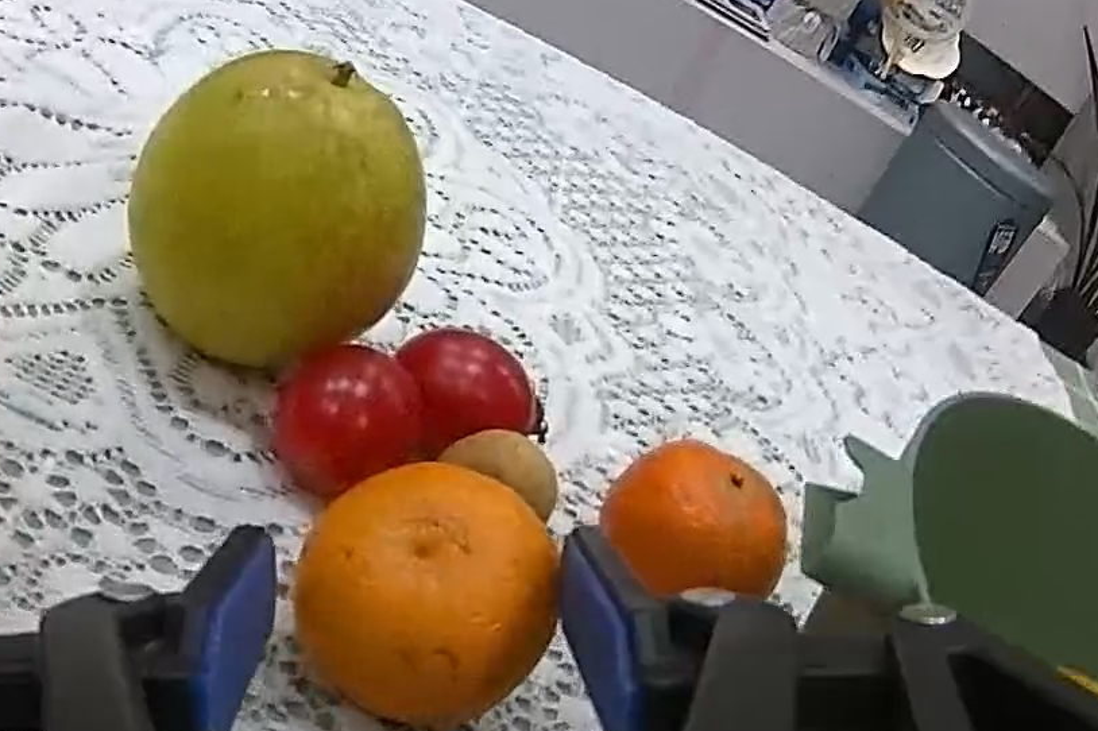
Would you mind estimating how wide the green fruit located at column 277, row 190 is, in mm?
The green fruit located at column 277, row 190: about 62 millimetres.
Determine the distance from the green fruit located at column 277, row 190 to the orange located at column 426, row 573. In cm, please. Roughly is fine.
Looks like 8 centimetres.
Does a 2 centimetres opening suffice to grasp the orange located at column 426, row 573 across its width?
no
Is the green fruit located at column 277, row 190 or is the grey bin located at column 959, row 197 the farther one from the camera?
The grey bin is more distant.
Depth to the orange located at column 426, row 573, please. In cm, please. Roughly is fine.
Depth: 14 centimetres.
